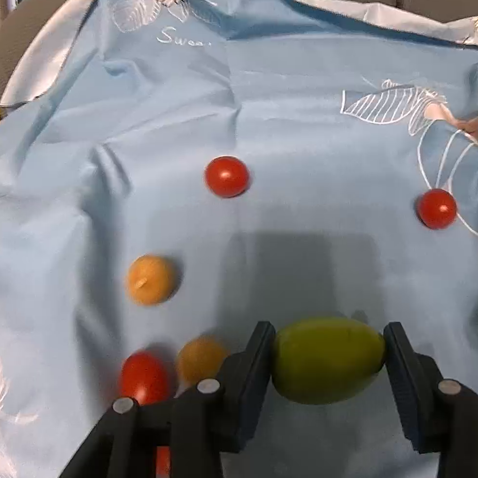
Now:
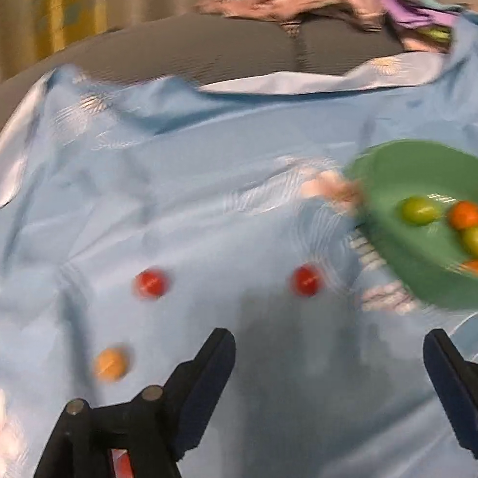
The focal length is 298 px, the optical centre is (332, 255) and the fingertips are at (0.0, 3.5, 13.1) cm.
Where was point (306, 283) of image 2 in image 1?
[441, 210]
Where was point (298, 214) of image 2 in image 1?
[422, 134]
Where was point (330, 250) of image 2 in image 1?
[454, 183]
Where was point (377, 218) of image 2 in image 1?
out of view
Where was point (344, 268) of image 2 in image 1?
[476, 205]
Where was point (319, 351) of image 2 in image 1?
[451, 296]
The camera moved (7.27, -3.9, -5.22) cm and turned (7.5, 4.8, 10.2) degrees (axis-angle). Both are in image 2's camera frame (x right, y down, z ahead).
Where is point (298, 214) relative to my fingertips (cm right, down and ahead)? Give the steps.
Same point in image 1: (422, 134)
Lens distortion: too large to triangulate
Estimated depth ≈ 29.8 cm
Right of the camera = (x − centre x) × depth / focal length = (298 − 332) × 29.8 / 298 = -3.4 cm
Down from the camera = (y − centre y) × depth / focal length = (214 − 255) × 29.8 / 298 = -4.1 cm
Offset = (right, down, depth) − fingertips = (-3.4, -4.1, 29.8) − (0.0, 3.5, 13.1) = (-3.4, -7.6, 16.7) cm
Would the fingertips close on that exact spot? no
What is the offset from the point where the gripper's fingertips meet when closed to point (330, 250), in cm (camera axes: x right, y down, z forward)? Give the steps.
Same point in image 1: (454, 183)
Lens distortion: too large to triangulate
Estimated depth ≈ 27.2 cm
Right of the camera = (x − centre x) × depth / focal length = (330 − 332) × 27.2 / 298 = -0.2 cm
Down from the camera = (y − centre y) × depth / focal length = (250 − 255) × 27.2 / 298 = -0.5 cm
Offset = (right, down, depth) − fingertips = (-0.2, -0.5, 27.2) − (0.0, 3.5, 13.1) = (-0.2, -4.0, 14.1) cm
Would the fingertips close on that exact spot? no
